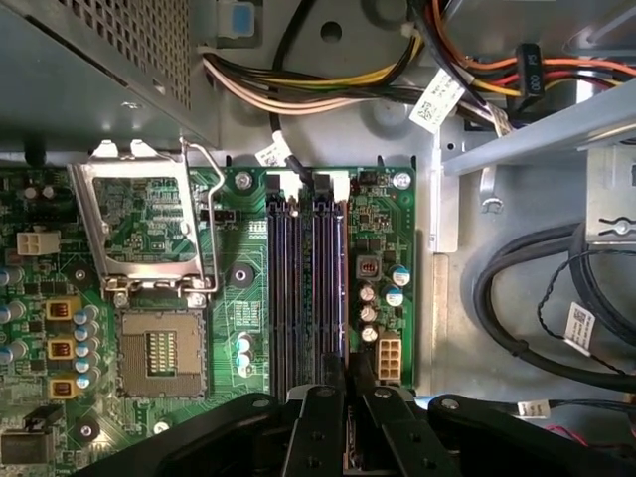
<question>What's the as-the-crow-flies distance from the small white connector located at (389, 355) to pixel (614, 160)? A rough figure will do. Answer in a sentence.</question>
<answer>The direct distance between the small white connector located at (389, 355) and pixel (614, 160) works out to 4 inches.</answer>
<question>i need the depth for the ram located at (341, 286)
A rough figure will do. Answer in a sentence.</question>
<answer>The ram located at (341, 286) appears at a camera distance of 7 inches.</answer>
<question>How far does the camera sit from pixel (34, 192)? A rough figure will do. Answer in a sentence.</question>
<answer>The scene depth at pixel (34, 192) is 6 inches.</answer>
<question>Compare pixel (614, 160) with the small white connector located at (389, 355): which one is closer to the camera? Answer in a sentence.</question>
<answer>Pixel (614, 160) and the small white connector located at (389, 355) differ in depth, and the closer of them is pixel (614, 160).</answer>
<question>The empty processor socket located at (159, 353) is how far from the camera? A rough figure will do. Answer in a sentence.</question>
<answer>In this image, the depth of the empty processor socket located at (159, 353) is roughly 7 inches.</answer>
<question>For this photo, is pixel (357, 379) or pixel (235, 277) closer to the camera? Answer in a sentence.</question>
<answer>Out of pixel (357, 379) and pixel (235, 277), closest to the camera is pixel (357, 379).</answer>
<question>Which lies at a shorter distance from the camera: pixel (394, 238) or pixel (191, 130)? Answer in a sentence.</question>
<answer>Between pixel (394, 238) and pixel (191, 130), the lens is nearest to pixel (191, 130).</answer>
